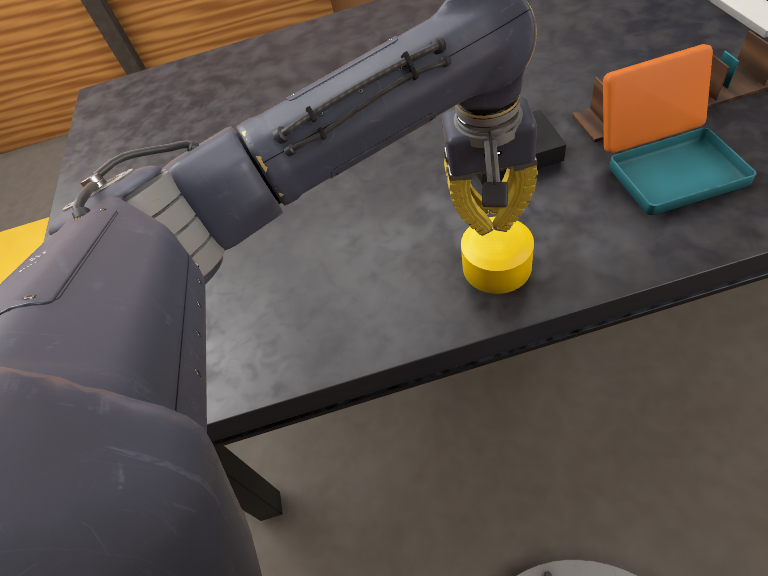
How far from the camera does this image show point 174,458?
0.366 feet

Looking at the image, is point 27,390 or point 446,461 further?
point 446,461

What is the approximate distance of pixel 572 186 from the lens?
2.637 feet

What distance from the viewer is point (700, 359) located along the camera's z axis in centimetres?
137.4

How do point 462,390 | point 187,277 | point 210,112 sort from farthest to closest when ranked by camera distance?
point 462,390
point 210,112
point 187,277

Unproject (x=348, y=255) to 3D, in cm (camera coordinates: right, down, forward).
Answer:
(-5.5, -5.0, 80.0)

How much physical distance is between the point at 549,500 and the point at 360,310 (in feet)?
2.673

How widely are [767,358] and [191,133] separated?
1513 millimetres

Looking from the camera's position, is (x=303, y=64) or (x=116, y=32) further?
(x=116, y=32)

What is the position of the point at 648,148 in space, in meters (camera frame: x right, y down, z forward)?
(0.411, -0.217, 0.801)

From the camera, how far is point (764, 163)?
765 mm

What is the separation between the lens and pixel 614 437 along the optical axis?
1295 millimetres

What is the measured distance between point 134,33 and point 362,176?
6.696ft

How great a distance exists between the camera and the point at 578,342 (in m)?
1.463

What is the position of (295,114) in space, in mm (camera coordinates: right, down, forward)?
(-72, -140, 417)

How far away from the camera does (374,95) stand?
416mm

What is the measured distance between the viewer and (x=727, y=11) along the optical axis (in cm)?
99.5

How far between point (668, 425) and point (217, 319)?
113.1 centimetres

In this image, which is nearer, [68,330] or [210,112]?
[68,330]

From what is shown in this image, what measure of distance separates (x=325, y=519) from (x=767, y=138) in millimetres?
1208

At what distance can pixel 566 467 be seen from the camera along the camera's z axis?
1273 millimetres

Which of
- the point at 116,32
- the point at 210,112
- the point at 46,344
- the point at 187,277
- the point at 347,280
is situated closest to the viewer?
the point at 46,344

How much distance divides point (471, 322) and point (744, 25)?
823 mm
